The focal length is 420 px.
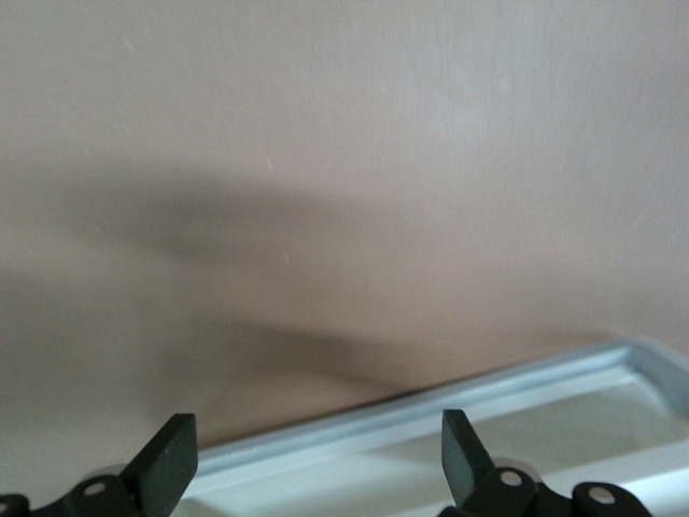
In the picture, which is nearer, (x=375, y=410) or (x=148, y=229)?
(x=148, y=229)

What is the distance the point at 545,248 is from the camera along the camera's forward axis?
213mm

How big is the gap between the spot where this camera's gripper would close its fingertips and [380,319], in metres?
0.073

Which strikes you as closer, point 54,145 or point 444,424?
point 444,424

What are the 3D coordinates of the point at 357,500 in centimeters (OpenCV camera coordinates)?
(0.6, 13.1, 22.8)

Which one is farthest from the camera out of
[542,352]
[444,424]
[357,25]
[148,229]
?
[542,352]

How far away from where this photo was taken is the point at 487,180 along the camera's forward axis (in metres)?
0.202

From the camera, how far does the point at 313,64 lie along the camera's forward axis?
0.610 feet

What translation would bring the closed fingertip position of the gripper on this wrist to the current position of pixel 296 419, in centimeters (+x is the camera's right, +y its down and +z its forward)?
(-2.0, 2.9, 7.9)

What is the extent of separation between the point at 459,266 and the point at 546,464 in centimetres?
11.5

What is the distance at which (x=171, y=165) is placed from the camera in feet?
0.652

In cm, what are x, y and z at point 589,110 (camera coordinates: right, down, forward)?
(11.2, -7.1, 19.2)

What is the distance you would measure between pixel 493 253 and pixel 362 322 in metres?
0.077

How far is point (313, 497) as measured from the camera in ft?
0.736

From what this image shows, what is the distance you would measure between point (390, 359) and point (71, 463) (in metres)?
0.204

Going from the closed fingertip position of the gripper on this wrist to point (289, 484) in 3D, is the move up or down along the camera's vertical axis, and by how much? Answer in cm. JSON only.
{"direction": "down", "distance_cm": 5.7}

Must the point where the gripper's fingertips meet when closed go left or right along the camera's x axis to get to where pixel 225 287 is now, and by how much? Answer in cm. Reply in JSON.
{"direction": "left", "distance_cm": 5.4}

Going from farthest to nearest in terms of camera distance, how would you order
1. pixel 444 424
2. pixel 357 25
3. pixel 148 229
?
pixel 148 229 → pixel 357 25 → pixel 444 424

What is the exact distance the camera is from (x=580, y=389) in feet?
0.701

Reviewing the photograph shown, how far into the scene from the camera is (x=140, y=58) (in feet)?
0.606

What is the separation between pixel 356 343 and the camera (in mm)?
228

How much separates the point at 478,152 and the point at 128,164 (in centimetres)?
16.7

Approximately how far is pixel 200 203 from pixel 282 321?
7.4 cm

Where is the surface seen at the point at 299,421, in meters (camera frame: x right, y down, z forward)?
(-0.028, 0.093, 0.243)

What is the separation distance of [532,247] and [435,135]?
7.6 cm

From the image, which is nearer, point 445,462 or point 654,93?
point 445,462

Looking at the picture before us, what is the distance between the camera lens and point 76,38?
0.598 feet
